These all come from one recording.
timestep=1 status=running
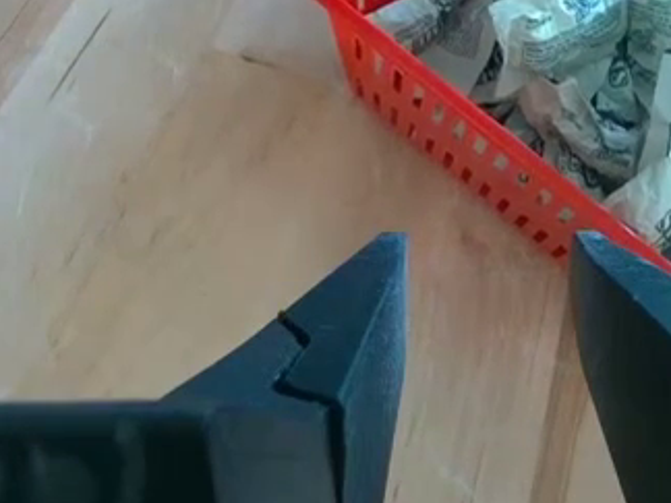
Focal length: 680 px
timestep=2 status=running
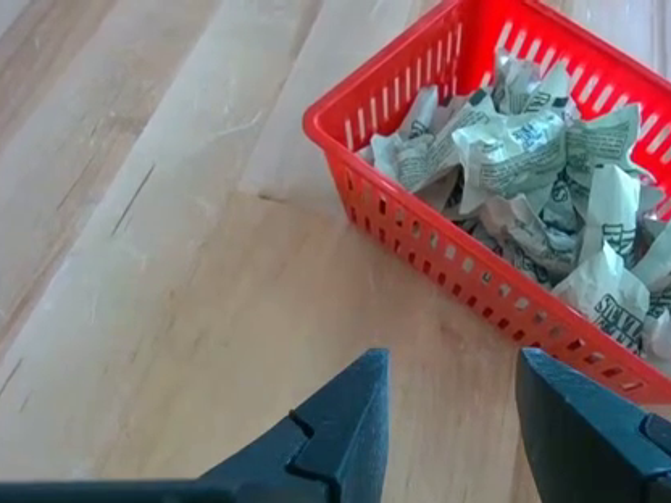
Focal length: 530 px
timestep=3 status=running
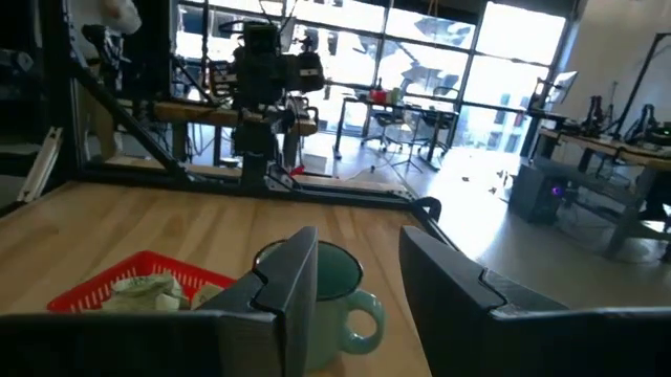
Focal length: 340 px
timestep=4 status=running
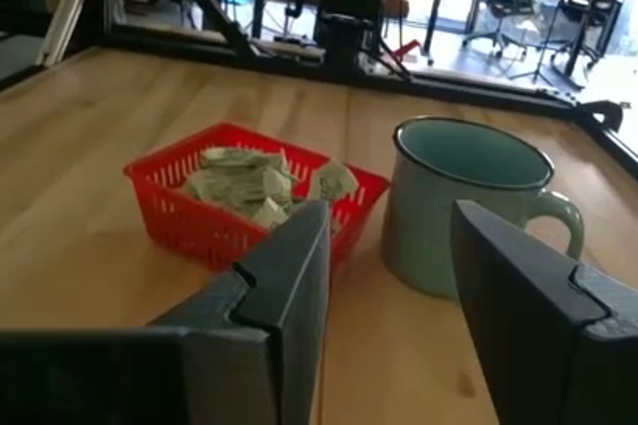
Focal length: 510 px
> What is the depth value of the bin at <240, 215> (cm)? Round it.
32 cm.
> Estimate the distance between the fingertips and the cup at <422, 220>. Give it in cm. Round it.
22 cm.
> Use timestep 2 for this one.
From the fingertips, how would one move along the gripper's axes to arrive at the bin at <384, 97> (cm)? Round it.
Left by 2 cm, up by 5 cm, forward by 10 cm.
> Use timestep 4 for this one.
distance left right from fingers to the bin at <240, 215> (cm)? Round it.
Left by 8 cm.
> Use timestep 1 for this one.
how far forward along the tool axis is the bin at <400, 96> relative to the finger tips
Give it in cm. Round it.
8 cm.
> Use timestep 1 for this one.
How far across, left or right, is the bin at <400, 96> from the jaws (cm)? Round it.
Left by 2 cm.
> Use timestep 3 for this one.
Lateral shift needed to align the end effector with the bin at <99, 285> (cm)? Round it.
Left by 24 cm.
